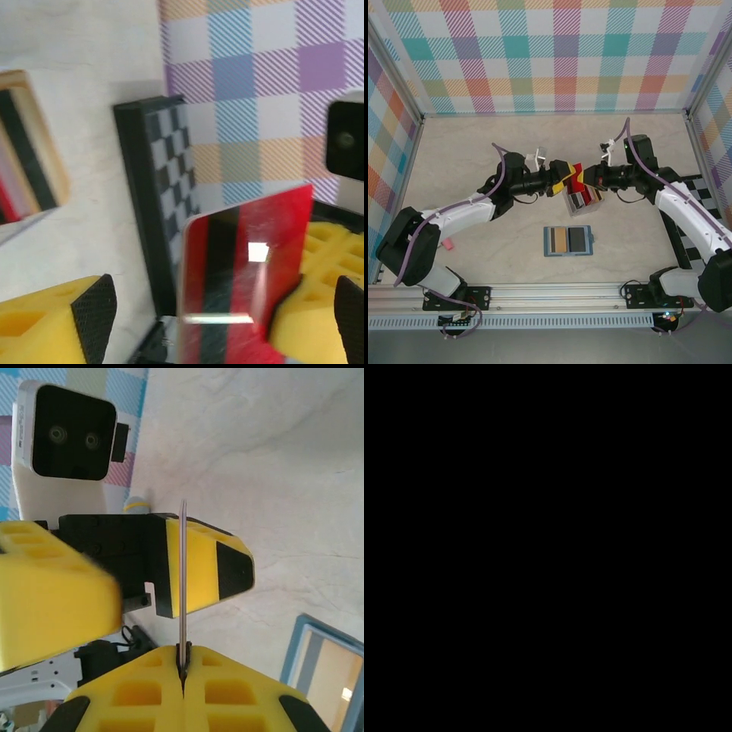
**Distance of the rack at x=46, y=150 from the gripper fingertips? I need it in cm. Leave out the unit.**
17.7

**Report the horizontal and vertical correction that brings the gripper in line with the red card at x=242, y=277. I need it in cm.**
right: 0.5, up: 0.4

**What's the camera depth reading for the red card at x=242, y=277? I need it in cm. Leave out the unit.**
9.3

